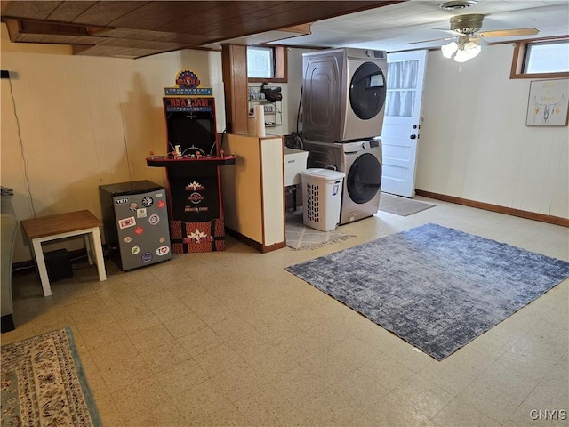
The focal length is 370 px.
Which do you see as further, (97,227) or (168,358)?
(97,227)

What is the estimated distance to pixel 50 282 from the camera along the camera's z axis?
3152mm

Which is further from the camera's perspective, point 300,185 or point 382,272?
point 300,185

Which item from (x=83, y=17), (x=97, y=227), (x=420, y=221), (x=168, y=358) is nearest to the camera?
(x=83, y=17)

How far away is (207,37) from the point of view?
8.27 ft

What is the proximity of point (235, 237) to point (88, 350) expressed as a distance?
204 centimetres

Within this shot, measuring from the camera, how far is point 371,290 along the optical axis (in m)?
3.00

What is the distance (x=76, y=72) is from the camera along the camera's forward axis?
11.0 feet

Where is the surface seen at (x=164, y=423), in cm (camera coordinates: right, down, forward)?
(-59, 103, 180)

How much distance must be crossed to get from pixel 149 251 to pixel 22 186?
4.03 feet

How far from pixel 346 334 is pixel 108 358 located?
150 centimetres

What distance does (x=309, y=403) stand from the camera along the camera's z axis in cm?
191

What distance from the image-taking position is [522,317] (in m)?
2.65

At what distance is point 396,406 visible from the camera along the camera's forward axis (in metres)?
1.88

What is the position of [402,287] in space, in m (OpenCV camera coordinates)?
(0.97, 0.61, 3.03)

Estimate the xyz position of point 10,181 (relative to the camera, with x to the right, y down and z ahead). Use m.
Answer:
(-2.37, -0.28, 3.19)

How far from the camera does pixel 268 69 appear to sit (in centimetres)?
497

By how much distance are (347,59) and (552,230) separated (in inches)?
123

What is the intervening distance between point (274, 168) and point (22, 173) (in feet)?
7.30

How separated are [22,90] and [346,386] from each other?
3.42m

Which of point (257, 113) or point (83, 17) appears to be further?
point (257, 113)

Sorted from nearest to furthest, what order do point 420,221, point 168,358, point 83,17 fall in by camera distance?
point 83,17, point 168,358, point 420,221

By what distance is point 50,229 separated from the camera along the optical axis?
2949mm
